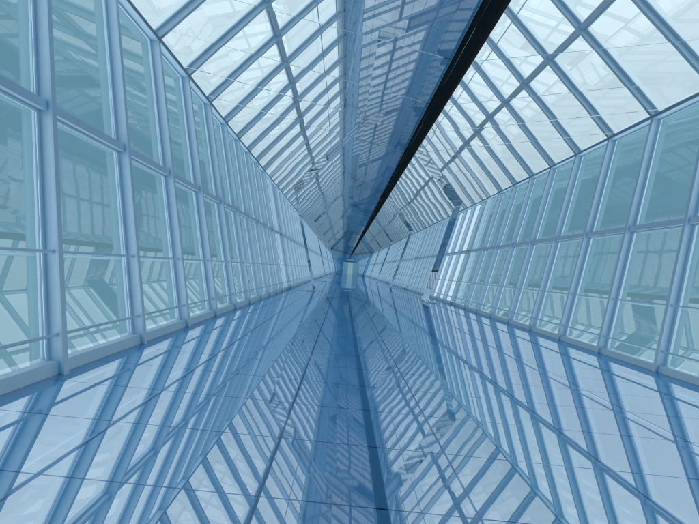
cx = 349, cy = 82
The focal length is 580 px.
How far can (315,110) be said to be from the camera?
11.5m

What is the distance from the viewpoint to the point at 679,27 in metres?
6.66

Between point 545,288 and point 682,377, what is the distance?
6662mm

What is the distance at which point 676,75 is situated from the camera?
343 inches

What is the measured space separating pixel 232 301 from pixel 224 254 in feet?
3.25

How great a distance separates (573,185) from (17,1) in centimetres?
4120

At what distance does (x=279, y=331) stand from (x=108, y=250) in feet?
66.2

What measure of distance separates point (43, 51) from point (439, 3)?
3894mm

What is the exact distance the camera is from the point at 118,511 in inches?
92.5

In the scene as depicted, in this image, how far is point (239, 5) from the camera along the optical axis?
741 centimetres

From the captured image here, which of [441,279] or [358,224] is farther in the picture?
[358,224]

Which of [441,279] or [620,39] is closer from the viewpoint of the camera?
[620,39]

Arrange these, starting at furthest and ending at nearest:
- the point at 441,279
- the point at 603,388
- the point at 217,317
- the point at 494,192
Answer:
the point at 441,279 → the point at 494,192 → the point at 217,317 → the point at 603,388

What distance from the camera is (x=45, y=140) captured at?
5299 millimetres

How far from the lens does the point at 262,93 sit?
11.4m

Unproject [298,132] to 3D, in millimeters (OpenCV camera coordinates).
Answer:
(-1234, 1231, 14025)

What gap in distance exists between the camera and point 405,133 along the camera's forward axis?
11.1 m

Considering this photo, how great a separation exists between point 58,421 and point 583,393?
5114mm

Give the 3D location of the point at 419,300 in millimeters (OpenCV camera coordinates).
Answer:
(3038, 9494, 25093)

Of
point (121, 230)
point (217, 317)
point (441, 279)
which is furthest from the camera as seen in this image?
point (121, 230)

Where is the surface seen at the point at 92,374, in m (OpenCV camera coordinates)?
(-2.14, 2.43, 4.80)

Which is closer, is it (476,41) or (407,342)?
(476,41)

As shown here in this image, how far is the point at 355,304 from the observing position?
17829 millimetres
